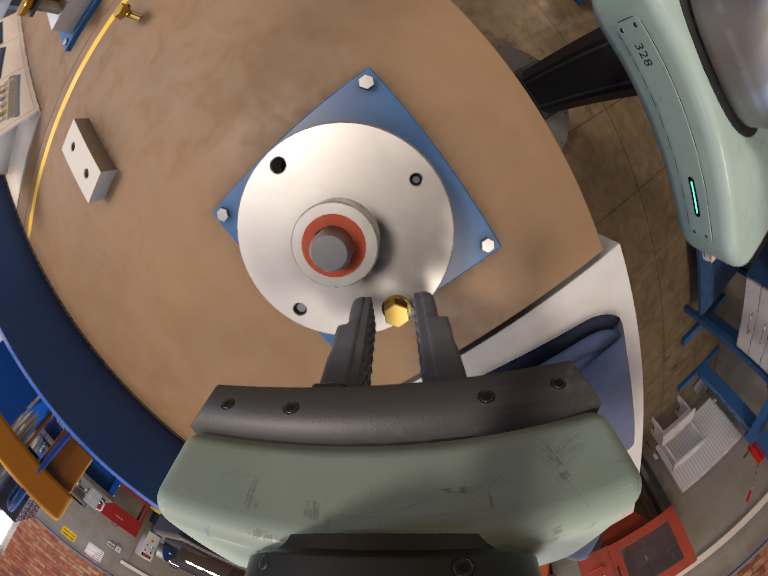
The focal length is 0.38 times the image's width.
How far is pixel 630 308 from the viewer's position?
0.720 feet

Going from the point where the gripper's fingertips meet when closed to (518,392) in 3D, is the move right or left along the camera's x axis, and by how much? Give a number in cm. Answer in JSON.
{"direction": "right", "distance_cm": 2.8}

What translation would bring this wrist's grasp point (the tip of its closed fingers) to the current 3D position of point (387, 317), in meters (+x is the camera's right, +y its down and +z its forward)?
(-0.004, 0.004, -0.005)

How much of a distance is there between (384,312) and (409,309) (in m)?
0.016

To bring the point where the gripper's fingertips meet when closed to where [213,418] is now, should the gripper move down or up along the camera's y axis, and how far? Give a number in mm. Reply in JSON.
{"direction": "down", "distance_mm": 24}

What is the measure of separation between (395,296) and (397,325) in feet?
0.053

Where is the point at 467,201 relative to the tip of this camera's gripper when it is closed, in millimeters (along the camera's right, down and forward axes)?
(49, -69, 17)

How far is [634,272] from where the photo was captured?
107.5 cm

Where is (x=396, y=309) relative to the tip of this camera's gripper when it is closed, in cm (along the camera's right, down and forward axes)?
(0.1, -0.1, -0.8)

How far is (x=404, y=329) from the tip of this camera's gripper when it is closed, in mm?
73

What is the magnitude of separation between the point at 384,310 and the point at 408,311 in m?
0.015

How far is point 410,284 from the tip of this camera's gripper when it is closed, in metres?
0.017

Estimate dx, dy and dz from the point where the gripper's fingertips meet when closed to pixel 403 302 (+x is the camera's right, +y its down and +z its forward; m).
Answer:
(0.005, -0.004, -0.003)

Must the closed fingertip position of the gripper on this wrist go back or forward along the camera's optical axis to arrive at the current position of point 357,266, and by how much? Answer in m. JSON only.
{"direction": "back", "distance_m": 0.022}

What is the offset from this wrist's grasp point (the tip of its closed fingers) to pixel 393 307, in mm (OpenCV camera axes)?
(-1, -2, -8)

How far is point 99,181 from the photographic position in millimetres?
162

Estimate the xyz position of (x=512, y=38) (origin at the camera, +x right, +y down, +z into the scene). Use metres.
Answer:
(0.480, -0.931, 0.721)

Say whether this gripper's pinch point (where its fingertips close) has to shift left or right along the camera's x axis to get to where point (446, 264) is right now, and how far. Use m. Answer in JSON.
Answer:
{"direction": "right", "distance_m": 0.029}

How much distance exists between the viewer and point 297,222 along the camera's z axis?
133 mm

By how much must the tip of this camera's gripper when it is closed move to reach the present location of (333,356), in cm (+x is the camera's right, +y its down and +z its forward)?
(-2.6, 1.4, -5.3)
